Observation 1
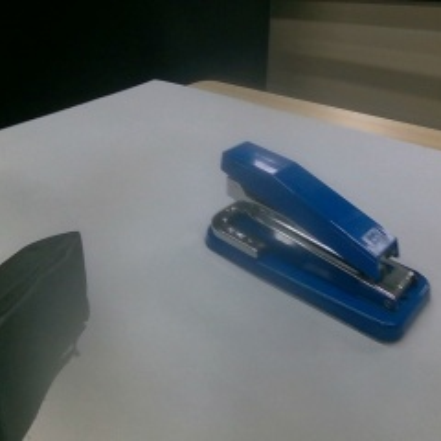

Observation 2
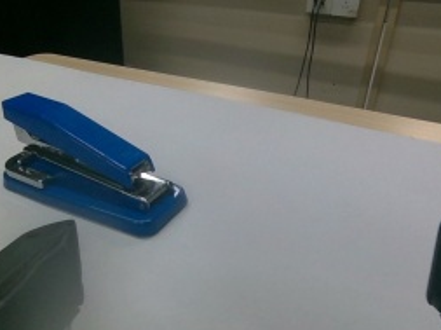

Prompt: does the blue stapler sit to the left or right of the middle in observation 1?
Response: right

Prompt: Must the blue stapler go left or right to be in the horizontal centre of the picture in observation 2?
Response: right

